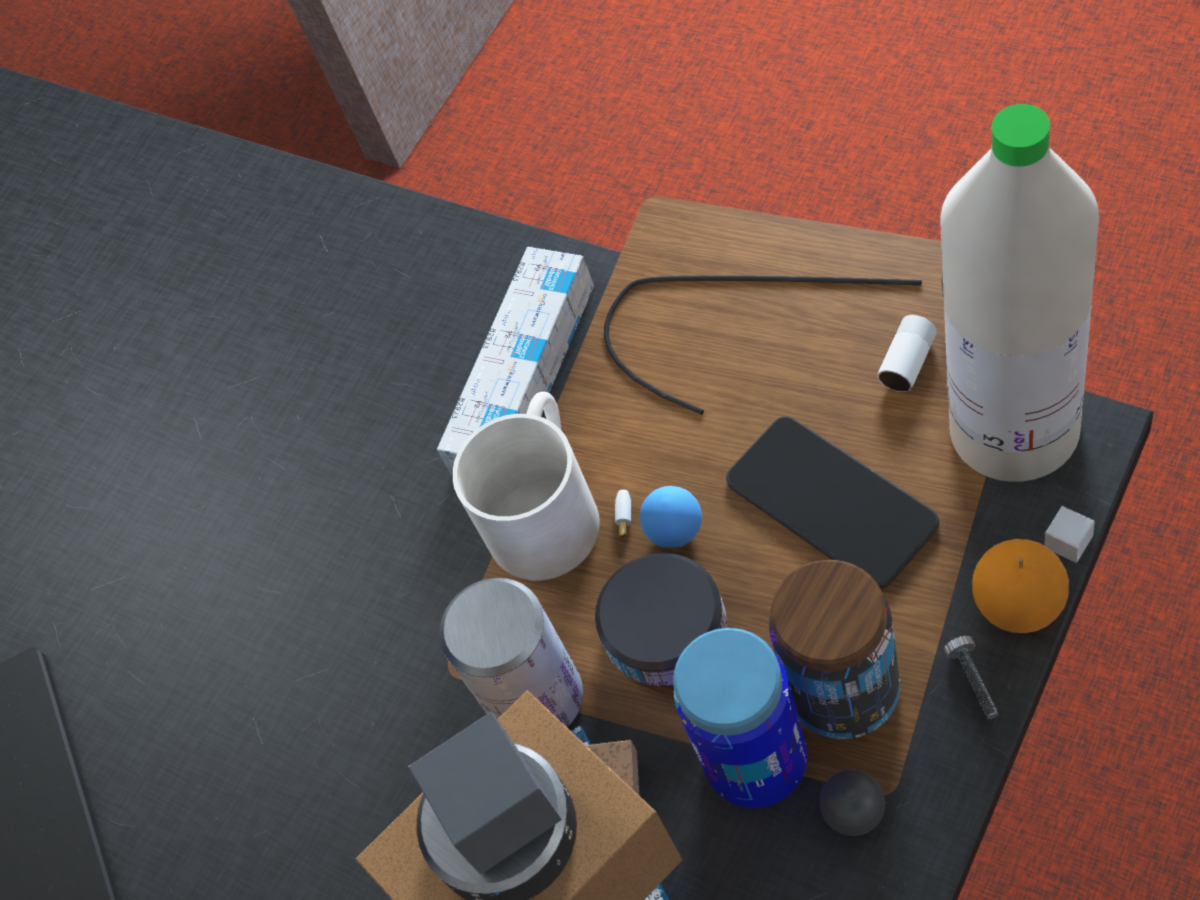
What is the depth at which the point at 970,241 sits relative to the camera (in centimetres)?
91.6

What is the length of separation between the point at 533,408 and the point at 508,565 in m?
0.111

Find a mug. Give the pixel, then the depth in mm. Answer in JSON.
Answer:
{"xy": [520, 482], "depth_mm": 1177}

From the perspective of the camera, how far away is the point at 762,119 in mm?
2262

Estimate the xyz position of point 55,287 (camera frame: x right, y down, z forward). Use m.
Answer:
(-0.462, -0.138, 1.382)

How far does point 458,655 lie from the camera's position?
3.245 feet

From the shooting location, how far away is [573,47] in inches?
94.78

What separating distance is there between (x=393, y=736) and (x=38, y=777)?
25.4 centimetres

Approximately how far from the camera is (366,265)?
1.324 metres

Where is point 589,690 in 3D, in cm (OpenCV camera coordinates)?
(-0.7, 16.1, 109.3)

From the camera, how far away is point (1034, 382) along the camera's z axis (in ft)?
3.286

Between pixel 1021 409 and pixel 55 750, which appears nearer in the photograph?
pixel 1021 409

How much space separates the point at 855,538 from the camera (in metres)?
1.101

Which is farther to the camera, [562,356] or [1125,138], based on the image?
[1125,138]

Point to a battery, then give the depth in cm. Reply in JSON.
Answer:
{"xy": [907, 353], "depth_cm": 114.6}

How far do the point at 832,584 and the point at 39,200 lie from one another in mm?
848

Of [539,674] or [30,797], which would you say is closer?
[539,674]

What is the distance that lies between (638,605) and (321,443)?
0.308 m

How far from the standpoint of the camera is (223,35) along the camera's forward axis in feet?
8.460
